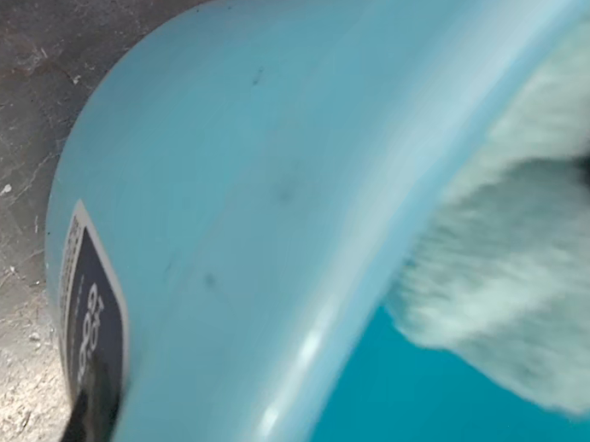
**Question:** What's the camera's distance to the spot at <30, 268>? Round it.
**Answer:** It's 25 centimetres away.

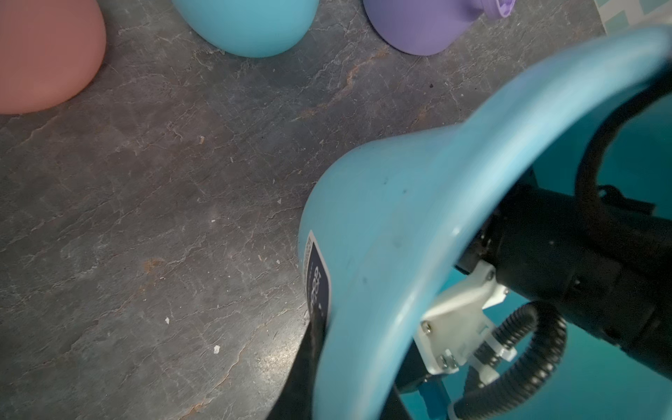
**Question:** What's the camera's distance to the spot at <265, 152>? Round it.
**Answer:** It's 29 centimetres away.

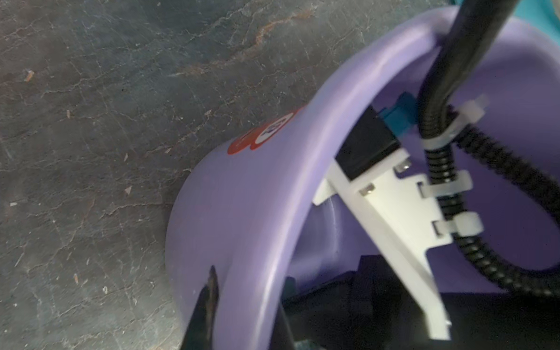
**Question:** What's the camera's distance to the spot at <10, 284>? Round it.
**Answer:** It's 20 centimetres away.

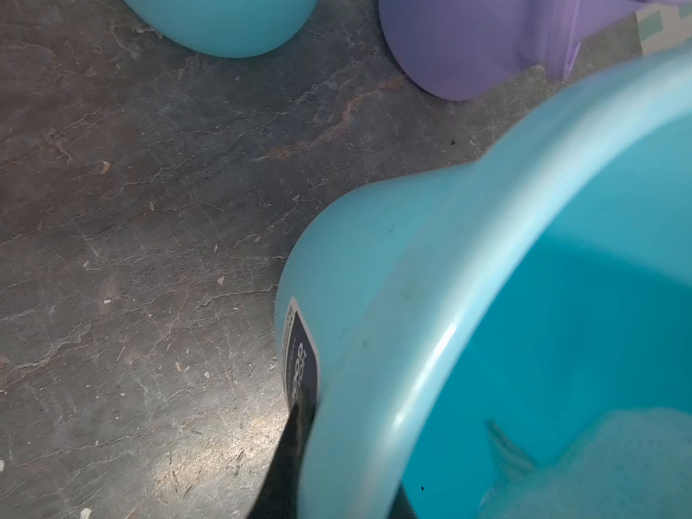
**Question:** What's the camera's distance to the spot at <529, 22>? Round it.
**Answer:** It's 21 centimetres away.

